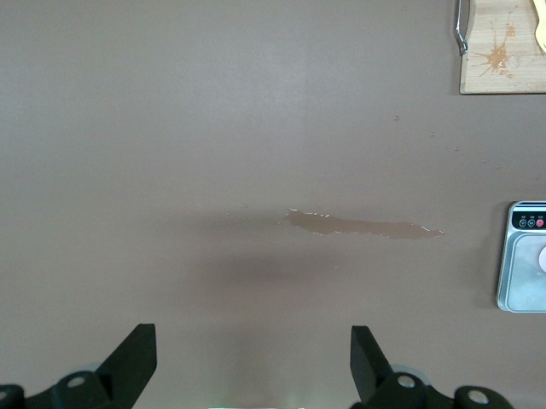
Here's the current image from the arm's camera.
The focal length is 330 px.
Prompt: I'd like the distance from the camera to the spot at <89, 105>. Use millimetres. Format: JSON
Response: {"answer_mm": 543}

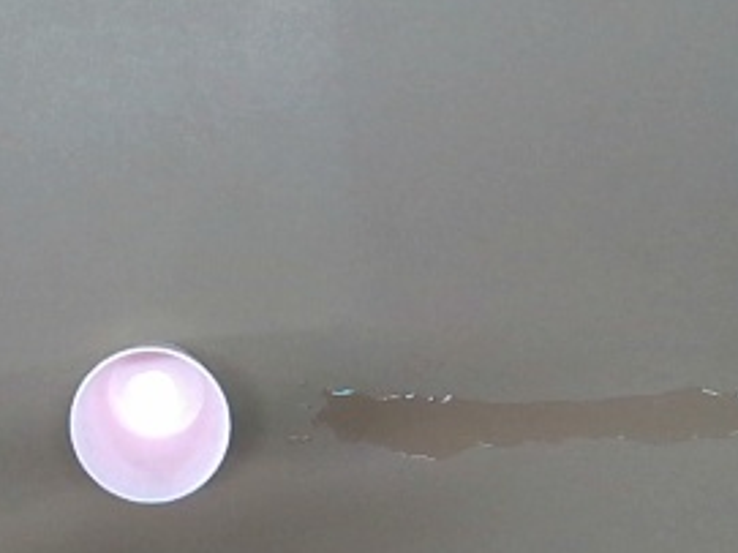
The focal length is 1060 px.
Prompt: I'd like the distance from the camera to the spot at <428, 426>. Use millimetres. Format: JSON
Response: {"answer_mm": 604}

